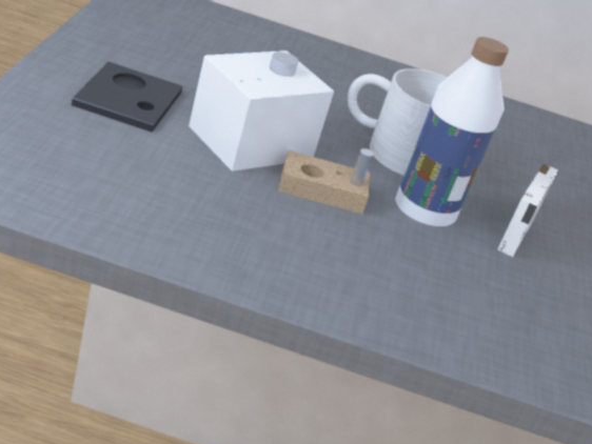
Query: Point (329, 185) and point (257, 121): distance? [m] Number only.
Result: 0.089
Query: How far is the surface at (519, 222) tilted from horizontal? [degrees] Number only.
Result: 90
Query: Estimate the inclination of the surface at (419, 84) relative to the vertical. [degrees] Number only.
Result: 0
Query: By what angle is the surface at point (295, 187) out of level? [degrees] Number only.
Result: 90
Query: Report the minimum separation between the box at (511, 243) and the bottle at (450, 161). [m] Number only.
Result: 0.049
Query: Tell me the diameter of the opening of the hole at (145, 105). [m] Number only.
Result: 0.018
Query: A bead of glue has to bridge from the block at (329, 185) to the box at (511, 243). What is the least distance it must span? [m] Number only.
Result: 0.133
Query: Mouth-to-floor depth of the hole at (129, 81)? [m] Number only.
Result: 0.004
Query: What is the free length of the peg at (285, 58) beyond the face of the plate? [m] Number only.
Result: 0.013
